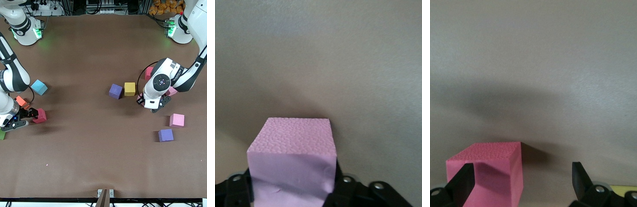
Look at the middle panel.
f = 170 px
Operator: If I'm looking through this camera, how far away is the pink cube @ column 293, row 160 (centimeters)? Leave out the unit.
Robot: 11.3
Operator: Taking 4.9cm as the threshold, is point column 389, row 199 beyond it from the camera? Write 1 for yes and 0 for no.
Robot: 1
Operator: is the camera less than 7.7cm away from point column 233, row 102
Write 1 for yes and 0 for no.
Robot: 0
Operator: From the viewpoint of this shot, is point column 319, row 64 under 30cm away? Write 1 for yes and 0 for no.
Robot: 1
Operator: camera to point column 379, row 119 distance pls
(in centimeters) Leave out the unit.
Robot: 16.1
